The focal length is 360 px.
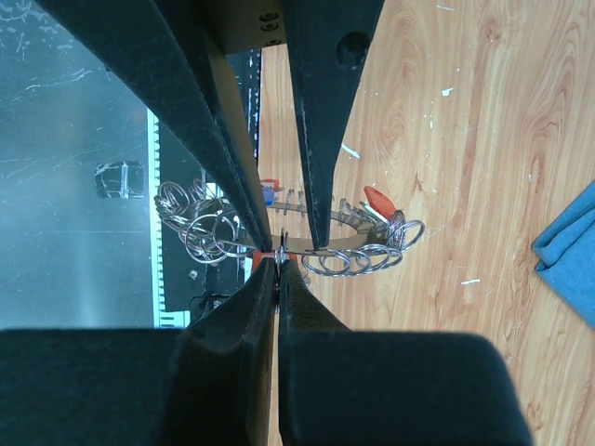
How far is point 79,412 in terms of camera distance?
2.9cm

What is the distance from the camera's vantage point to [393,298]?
0.491 meters

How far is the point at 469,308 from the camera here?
1.643 ft

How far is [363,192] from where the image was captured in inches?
17.99

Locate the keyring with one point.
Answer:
(358, 258)

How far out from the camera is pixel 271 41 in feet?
0.419

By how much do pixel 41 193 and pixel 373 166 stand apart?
0.407 meters

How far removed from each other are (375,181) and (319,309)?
38.3cm

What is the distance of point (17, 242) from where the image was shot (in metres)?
0.445

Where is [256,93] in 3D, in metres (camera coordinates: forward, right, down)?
(0.426, -0.046, -0.150)

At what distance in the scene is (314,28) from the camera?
0.245 feet

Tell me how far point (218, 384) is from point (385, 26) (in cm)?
46.0

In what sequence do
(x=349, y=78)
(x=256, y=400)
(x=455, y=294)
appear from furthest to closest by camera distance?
(x=455, y=294) > (x=349, y=78) > (x=256, y=400)

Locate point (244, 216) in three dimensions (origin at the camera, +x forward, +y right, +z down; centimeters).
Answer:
(12.3, -1.7, -0.1)

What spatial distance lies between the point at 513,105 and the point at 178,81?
1.587 feet

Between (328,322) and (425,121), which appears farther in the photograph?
(425,121)

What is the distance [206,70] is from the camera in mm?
85

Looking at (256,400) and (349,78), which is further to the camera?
(349,78)
